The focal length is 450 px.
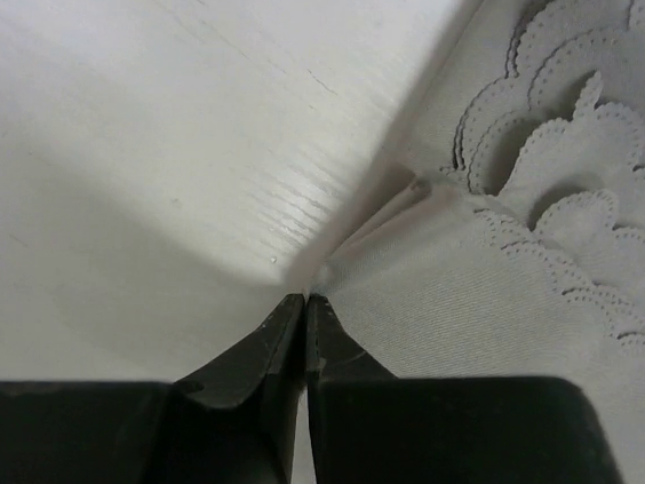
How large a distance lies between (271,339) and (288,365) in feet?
0.053

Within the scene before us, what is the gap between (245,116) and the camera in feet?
0.483

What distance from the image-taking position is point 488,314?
15.8 cm

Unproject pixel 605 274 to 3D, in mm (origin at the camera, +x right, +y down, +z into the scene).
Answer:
(105, 12, 163)

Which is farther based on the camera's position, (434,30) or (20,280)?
(434,30)

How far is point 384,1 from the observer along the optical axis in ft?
0.508

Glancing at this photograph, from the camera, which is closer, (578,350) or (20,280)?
(20,280)

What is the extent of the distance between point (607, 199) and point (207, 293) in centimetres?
14.4

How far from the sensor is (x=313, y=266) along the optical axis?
0.513ft

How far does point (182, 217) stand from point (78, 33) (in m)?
0.061

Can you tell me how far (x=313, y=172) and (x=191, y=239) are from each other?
47mm

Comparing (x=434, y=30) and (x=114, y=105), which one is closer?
(x=114, y=105)

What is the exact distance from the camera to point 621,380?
0.174m

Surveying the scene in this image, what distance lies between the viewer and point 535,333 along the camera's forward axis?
162mm

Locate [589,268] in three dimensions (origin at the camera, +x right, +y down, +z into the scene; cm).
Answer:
(9.8, 1.0, 16.1)

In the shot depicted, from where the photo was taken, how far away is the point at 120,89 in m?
0.138

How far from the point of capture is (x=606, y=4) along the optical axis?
140 mm

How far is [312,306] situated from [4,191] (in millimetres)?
97

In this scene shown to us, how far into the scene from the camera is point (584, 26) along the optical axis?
0.142 meters

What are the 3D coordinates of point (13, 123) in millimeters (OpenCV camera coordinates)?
(-90, -35, 132)

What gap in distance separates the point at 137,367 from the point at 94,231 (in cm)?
4.6
